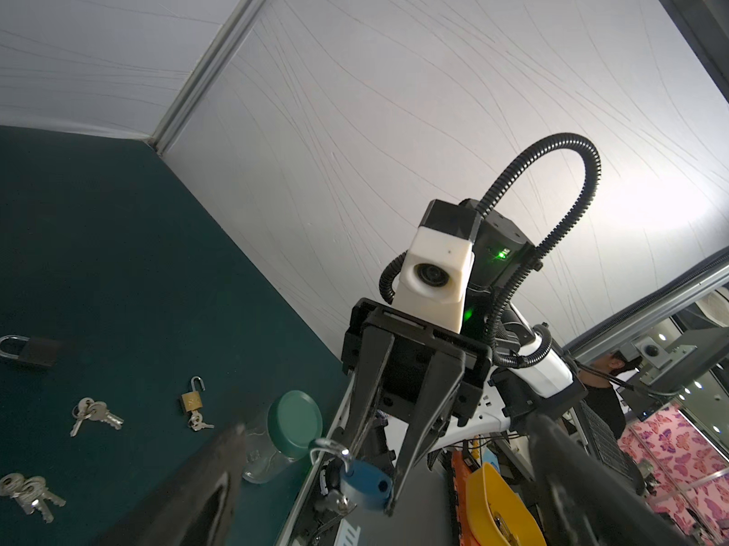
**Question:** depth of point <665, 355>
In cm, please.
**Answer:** ~60 cm

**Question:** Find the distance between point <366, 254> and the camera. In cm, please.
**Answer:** ~76 cm

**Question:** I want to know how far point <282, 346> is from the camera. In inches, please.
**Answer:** ~27 in

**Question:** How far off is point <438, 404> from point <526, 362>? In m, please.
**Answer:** ~0.24 m

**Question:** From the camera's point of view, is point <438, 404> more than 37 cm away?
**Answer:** No

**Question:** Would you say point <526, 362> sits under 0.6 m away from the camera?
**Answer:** Yes

